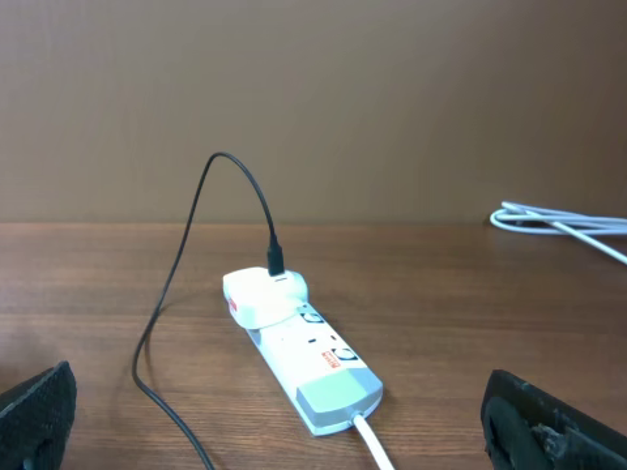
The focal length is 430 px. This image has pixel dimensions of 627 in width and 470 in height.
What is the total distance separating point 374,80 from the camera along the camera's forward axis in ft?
1.912

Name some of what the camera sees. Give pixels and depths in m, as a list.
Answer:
- socket (303,345): 0.358 m
- white adapter (264,294): 0.369 m

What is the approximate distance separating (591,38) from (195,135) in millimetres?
545

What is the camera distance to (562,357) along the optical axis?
40.1 centimetres

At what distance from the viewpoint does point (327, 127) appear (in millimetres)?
605

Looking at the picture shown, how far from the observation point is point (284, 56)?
1.840 feet

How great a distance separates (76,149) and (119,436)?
45.2 centimetres

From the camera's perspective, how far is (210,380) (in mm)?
349

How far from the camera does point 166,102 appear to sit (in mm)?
574

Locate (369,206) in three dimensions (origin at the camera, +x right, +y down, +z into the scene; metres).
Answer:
(0.084, -0.043, 0.664)

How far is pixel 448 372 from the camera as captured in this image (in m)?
0.374

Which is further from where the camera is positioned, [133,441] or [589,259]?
[589,259]

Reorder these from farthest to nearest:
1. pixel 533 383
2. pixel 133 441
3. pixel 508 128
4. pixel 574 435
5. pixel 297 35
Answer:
pixel 508 128 > pixel 297 35 > pixel 533 383 > pixel 133 441 > pixel 574 435

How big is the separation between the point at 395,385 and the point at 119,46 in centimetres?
52.7

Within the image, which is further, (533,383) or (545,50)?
(545,50)

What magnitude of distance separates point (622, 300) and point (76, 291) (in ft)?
2.002

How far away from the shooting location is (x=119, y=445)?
0.288 m

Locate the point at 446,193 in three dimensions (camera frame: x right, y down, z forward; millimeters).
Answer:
(200, -63, 663)
